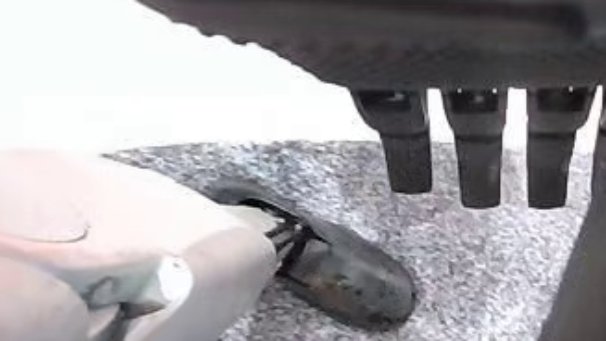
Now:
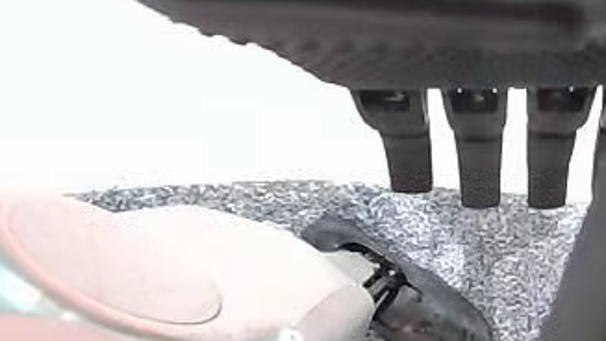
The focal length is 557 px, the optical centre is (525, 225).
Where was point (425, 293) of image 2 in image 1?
[336, 246]
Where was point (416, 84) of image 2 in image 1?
on the gripper
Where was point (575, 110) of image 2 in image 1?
on the gripper
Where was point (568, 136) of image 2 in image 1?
on the gripper
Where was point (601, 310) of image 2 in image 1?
on the gripper
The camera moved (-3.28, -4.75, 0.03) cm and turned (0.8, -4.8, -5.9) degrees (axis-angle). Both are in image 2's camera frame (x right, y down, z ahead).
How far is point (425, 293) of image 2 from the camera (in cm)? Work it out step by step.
In image 1: (336, 246)
Lens distortion: small
Without the rotation = (336, 246) rotated by (-0.8, 4.8, 5.9) degrees = (385, 236)
Shift in y = 236 - 293 = -57 px
Pixels from centre = 236 - 225 = 11 px
Depth = (focal length * move down - pixels from centre * move ahead) / shift = (557 * (-4.75) - 11 * 0.03) / (-57) = (-2645.75 - 0.33) / (-57) = -2646.08 / (-57) = 46.4 cm
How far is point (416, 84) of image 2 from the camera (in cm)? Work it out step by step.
In image 1: it moves with the camera, so can't triangulate
Estimated depth: about 11.1 cm
